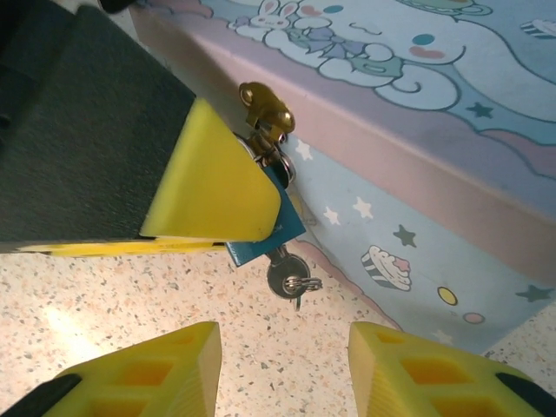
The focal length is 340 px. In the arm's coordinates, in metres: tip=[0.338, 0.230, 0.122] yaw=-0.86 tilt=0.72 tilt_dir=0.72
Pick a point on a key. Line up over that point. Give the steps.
Key: pixel (289, 280)
Where the gripper would land: (285, 319)
Gap right in the picture ≈ 0.002 m
Gap up in the picture ≈ 0.016 m
Picture right, in the arm's axes = (cos(yaw), sin(yaw)) = (cos(-0.86), sin(-0.86)) = (0.652, -0.758)
Picture up, in the arm's axes = (-sin(yaw), cos(yaw)) = (0.758, 0.652)
Move = gap right × picture right + gap up × picture up = 0.002 × (0.652, -0.758) + 0.016 × (0.758, 0.652) = (0.013, 0.009) m
New position = tip + move = (0.338, 0.230) + (0.013, 0.009) = (0.351, 0.239) m
Distance to move = √(0.013² + 0.009²) = 0.016 m
Lined up already (within 0.02 m)? 0.016 < 0.02, so yes
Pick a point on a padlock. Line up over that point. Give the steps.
Padlock: pixel (261, 241)
Where the gripper would land: (285, 319)
Gap right in the picture ≈ -0.007 m
Gap up in the picture ≈ 0.027 m
Picture right, in the arm's axes = (cos(yaw), sin(yaw)) = (cos(-0.86), sin(-0.86)) = (0.652, -0.758)
Picture up, in the arm's axes = (-sin(yaw), cos(yaw)) = (0.758, 0.652)
Move = gap right × picture right + gap up × picture up = -0.007 × (0.652, -0.758) + 0.027 × (0.758, 0.652) = (0.016, 0.023) m
New position = tip + move = (0.338, 0.230) + (0.016, 0.023) = (0.354, 0.253) m
Distance to move = √(0.016² + 0.023²) = 0.028 m
Lined up already (within 0.02 m)? 0.028 ≥ 0.02, so no
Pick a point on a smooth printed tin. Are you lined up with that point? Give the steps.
Smooth printed tin: pixel (417, 148)
Where the gripper would land: (285, 319)
Gap right in the picture ≈ 0.028 m
Gap up in the picture ≈ 0.040 m
Picture right, in the arm's axes = (cos(yaw), sin(yaw)) = (cos(-0.86), sin(-0.86)) = (0.652, -0.758)
Picture up, in the arm's axes = (-sin(yaw), cos(yaw)) = (0.758, 0.652)
Move = gap right × picture right + gap up × picture up = 0.028 × (0.652, -0.758) + 0.040 × (0.758, 0.652) = (0.049, 0.005) m
New position = tip + move = (0.338, 0.230) + (0.049, 0.005) = (0.387, 0.235) m
Distance to move = √(0.049² + 0.005²) = 0.049 m
Lined up (within 0.02 m)? 0.049 ≥ 0.02, so no
